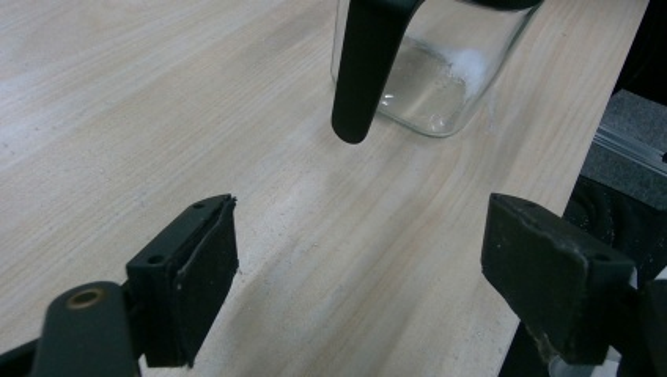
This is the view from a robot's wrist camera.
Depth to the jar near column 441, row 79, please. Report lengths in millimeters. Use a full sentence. The range from the camera to the jar near column 441, row 79 is 182 mm.
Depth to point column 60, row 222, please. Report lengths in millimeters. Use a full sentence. The range from the camera to point column 60, row 222 is 124 mm.
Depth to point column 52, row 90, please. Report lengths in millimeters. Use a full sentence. The range from the camera to point column 52, row 90 is 155 mm.
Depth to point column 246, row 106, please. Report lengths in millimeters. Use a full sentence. The range from the camera to point column 246, row 106 is 164 mm.
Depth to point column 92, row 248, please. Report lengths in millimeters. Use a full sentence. The range from the camera to point column 92, row 248 is 120 mm.
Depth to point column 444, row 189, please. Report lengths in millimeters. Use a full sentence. The range from the camera to point column 444, row 189 is 151 mm.
